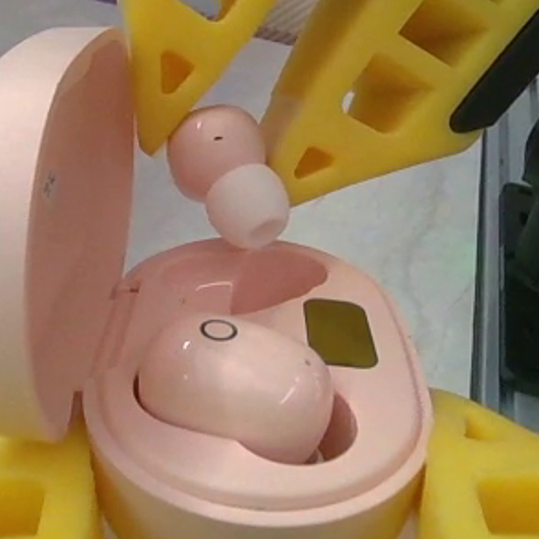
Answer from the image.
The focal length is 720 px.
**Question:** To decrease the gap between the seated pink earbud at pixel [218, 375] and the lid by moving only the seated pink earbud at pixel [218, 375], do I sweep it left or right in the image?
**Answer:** left

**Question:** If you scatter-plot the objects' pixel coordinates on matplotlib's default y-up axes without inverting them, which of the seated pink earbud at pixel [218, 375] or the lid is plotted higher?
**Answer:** the seated pink earbud

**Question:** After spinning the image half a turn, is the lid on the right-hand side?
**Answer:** yes

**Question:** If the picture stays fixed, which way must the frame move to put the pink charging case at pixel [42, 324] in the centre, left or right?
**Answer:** left

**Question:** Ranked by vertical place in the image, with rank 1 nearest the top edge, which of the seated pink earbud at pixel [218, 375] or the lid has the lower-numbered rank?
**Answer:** the lid

